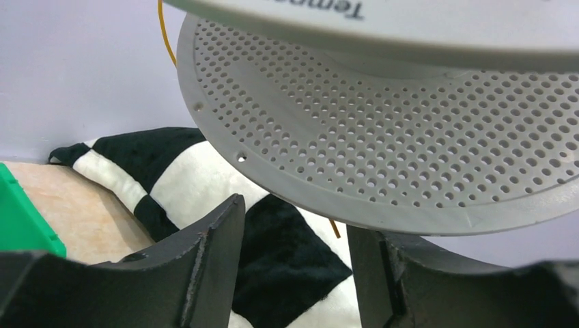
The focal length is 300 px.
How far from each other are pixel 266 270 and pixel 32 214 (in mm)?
255

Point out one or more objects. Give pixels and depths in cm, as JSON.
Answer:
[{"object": "spool", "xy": [410, 137], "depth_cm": 9.7}]

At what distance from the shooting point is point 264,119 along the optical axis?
10.7cm

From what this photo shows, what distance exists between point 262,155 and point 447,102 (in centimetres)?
6.7

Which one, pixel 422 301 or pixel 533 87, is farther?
pixel 533 87

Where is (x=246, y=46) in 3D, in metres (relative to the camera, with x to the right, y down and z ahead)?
(-0.020, -0.050, 0.124)

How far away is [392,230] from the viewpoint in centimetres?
8.5

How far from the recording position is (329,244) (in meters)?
0.39

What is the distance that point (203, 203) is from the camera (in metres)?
0.42

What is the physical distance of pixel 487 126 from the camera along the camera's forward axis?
9.5 centimetres

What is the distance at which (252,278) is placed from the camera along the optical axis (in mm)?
360

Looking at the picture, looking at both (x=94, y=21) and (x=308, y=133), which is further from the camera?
(x=94, y=21)

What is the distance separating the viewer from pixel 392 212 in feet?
0.28

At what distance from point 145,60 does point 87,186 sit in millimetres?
239

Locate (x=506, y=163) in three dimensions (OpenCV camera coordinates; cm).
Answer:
(6.7, 0.0, 9.2)

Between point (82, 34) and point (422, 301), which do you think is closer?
point (422, 301)

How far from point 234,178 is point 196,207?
0.222ft

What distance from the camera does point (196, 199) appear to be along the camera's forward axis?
0.42 m
